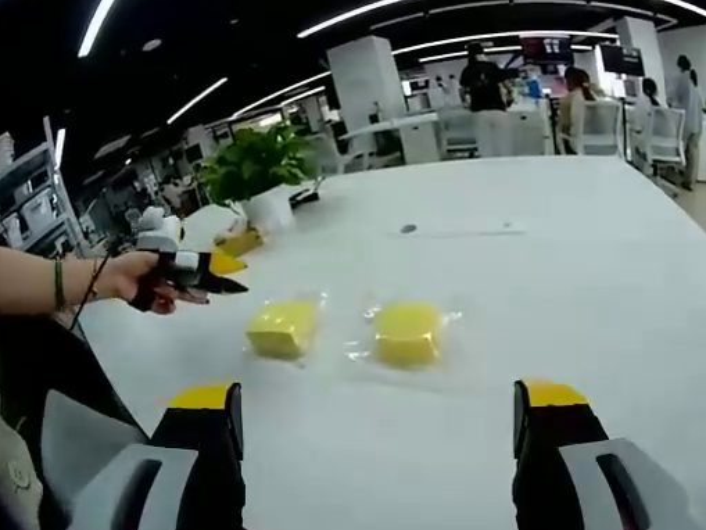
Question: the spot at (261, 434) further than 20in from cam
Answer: no

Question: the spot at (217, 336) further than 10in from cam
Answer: yes

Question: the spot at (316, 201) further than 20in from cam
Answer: yes

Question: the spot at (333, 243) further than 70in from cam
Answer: no

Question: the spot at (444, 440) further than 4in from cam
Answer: yes

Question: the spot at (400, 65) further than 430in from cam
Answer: no

